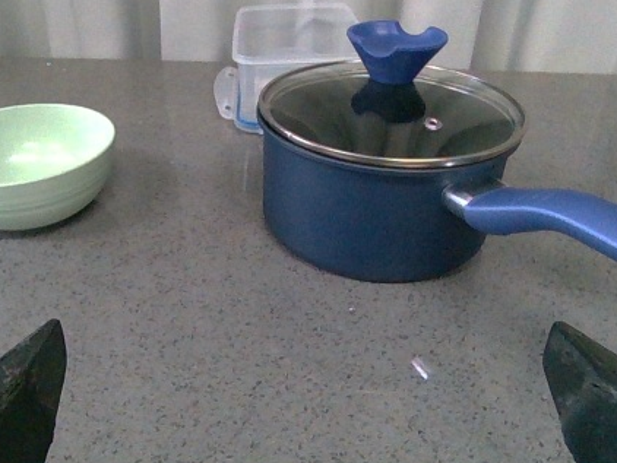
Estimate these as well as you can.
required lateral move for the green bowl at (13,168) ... left
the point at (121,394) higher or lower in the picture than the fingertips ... lower
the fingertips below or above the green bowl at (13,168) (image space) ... below
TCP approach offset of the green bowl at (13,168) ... 34.8 centimetres
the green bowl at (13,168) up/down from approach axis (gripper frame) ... 14.1 centimetres down
